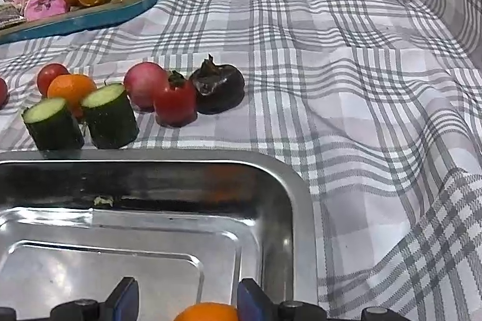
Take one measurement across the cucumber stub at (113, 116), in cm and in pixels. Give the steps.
Real size ≈ 3.4 cm
Edges: (88, 126), (132, 109)
Apparent size = √((132 - 88)² + (126 - 109)²) = 47 px
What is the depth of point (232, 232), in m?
0.232
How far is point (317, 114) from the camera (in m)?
0.262
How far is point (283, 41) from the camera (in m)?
0.343
